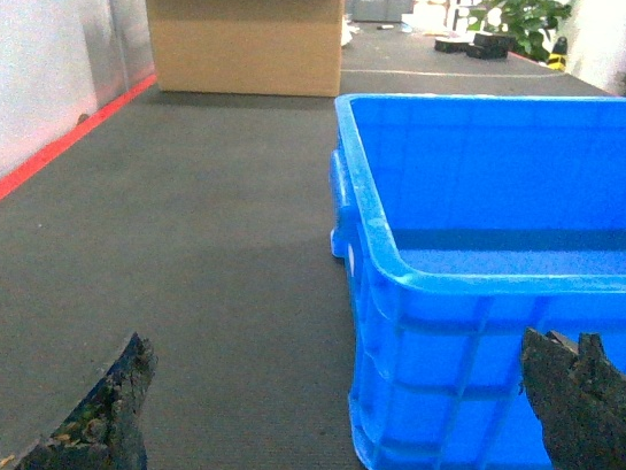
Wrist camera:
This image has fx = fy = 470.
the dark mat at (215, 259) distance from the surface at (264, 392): 20 centimetres
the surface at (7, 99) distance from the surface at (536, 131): 78 centimetres
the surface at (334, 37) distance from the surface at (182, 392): 94 centimetres
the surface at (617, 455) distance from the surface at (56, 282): 52 centimetres
